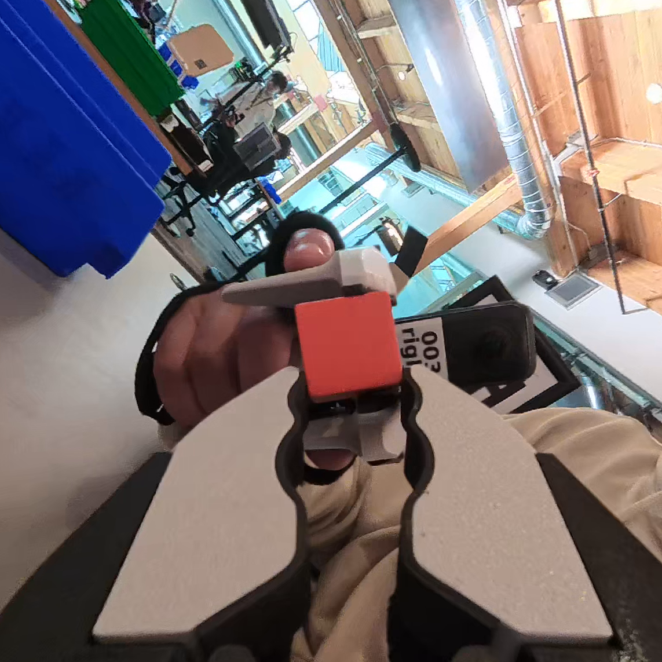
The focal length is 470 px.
Of the pair the cube at 348,353 and the spot at pixel 551,47, the one farther out is the spot at pixel 551,47.
The spot at pixel 384,601 sits 388 mm from the camera.
The distance of the cube at 348,353 from the spot at pixel 43,198 is about 320 mm.
From the viewpoint of this photo, the spot at pixel 536,577 is 62 mm away.
